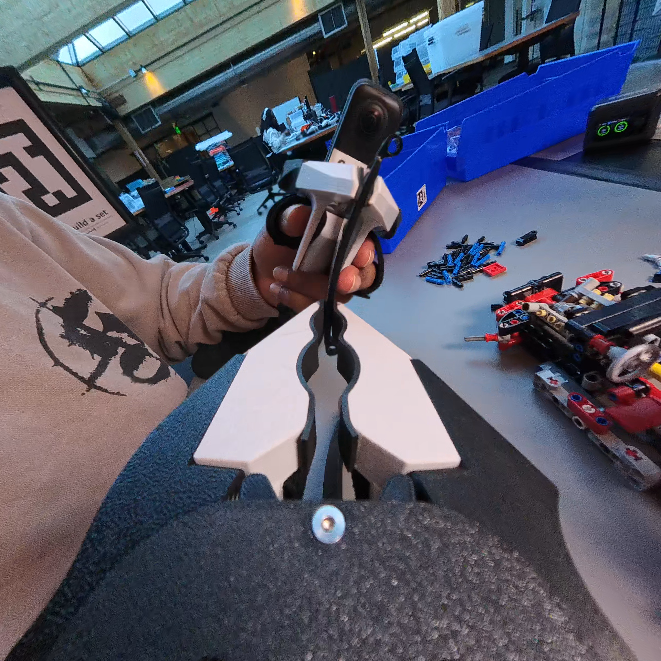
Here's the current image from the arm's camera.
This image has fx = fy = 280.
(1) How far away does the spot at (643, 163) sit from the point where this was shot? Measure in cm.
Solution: ~35.5 centimetres
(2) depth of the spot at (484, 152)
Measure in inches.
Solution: ~19.5 inches
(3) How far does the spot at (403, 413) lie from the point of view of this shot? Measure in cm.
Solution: ~7.5 centimetres
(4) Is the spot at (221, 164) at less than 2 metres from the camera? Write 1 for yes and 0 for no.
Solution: 0
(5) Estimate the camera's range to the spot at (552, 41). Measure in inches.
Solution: ~101.9 inches
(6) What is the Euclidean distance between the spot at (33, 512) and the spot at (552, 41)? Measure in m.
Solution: ~4.339 metres
